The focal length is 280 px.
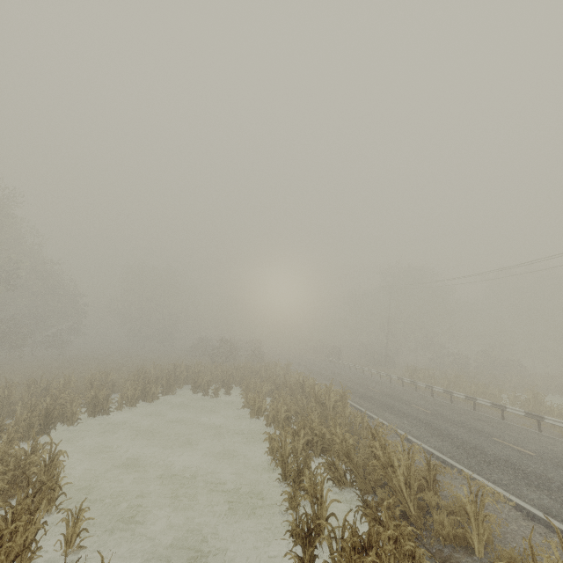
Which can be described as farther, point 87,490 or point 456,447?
point 456,447

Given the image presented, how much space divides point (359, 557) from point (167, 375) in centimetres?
1994

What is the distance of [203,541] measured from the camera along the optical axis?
7.28 m

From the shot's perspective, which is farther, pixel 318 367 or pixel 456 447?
pixel 318 367

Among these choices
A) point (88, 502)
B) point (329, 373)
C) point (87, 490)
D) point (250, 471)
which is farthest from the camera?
point (329, 373)

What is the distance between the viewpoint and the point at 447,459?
10.5 m

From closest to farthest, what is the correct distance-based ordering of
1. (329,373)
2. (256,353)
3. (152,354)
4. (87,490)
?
(87,490), (329,373), (256,353), (152,354)

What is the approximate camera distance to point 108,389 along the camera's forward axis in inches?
712

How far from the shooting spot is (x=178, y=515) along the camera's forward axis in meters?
8.29

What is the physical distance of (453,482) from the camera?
919 centimetres

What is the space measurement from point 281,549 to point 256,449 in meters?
6.16

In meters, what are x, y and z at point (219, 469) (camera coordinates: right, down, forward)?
(-2.45, 7.42, 11.12)

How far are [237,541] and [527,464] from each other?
33.8 feet

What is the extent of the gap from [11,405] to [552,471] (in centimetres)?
2432

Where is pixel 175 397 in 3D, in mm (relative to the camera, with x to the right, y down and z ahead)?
(-8020, 8752, 21297)

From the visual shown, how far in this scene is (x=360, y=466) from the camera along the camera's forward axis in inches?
372

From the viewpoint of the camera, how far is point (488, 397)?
21781mm

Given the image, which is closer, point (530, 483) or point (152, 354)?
point (530, 483)

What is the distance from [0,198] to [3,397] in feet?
67.6

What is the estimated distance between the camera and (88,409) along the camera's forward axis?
50.3ft
